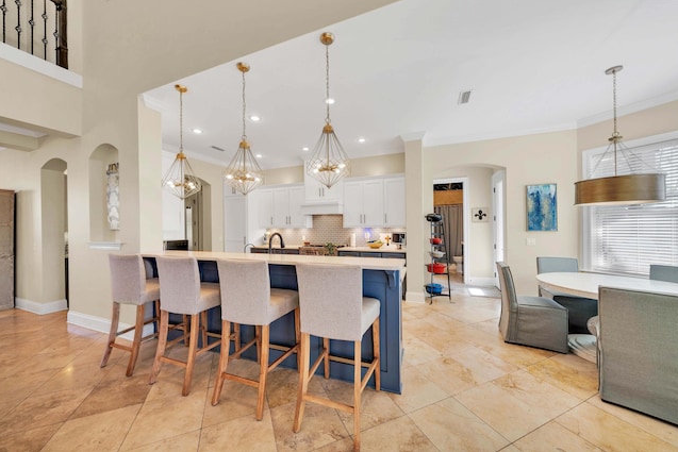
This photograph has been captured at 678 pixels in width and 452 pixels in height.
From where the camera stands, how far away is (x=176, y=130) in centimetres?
422

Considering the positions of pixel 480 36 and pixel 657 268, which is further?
pixel 657 268

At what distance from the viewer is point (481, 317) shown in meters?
3.72

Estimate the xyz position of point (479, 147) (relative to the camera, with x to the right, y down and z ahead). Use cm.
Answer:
(246, -138, 450)

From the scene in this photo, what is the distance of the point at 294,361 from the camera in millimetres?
2405

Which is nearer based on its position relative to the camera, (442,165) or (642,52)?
(642,52)

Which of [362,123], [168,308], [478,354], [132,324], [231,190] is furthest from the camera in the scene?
[231,190]

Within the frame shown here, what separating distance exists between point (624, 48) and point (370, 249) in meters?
3.88

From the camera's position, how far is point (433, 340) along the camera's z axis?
2989 mm

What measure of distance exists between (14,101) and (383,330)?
4.46 metres

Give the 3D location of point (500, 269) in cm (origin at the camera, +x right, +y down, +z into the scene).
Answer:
(181, 49, 288)

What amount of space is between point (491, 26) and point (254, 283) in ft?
9.11

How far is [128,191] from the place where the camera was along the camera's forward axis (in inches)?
122

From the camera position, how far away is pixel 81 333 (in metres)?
3.31

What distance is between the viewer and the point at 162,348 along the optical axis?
7.27ft

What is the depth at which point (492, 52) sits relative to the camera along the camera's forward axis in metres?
2.42

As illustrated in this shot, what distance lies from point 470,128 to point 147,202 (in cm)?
479

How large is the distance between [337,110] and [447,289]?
4.09 metres

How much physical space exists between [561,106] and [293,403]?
4.75 meters

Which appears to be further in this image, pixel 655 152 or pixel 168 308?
pixel 655 152

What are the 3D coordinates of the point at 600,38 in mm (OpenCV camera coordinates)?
(2286, -1635, 2248)

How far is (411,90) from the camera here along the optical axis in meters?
3.09

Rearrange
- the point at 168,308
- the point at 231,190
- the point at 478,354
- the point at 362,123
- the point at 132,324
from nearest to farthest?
the point at 168,308
the point at 478,354
the point at 132,324
the point at 362,123
the point at 231,190
